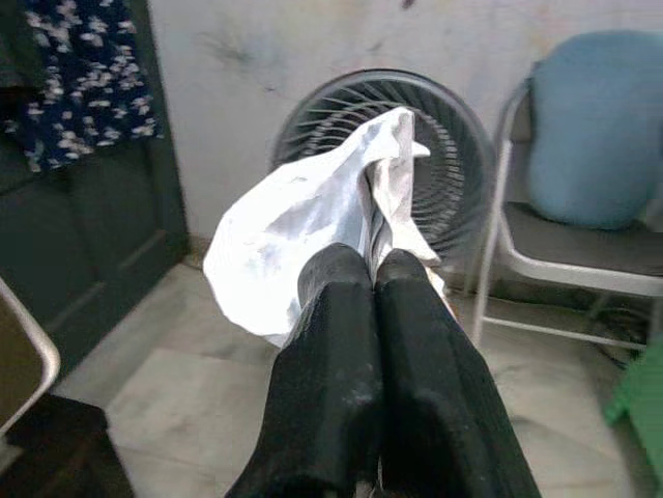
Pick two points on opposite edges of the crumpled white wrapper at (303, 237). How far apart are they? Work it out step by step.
Physical span ≈ 5.9 cm
Opposite edges: (203, 269), (411, 204)
Apparent span = √((411 − 203)² + (269 − 204)²) = 218 px
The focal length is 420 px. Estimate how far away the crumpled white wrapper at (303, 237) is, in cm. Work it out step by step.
Depth = focal length × physical span ÷ apparent span = 420 × 5.9 ÷ 218 = 11.4 cm
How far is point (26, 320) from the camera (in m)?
0.423
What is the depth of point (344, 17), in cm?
106.9
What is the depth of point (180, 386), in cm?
101.2
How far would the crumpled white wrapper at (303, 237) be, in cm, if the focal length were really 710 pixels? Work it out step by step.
Depth = focal length × physical span ÷ apparent span = 710 × 5.9 ÷ 218 = 19.2 cm
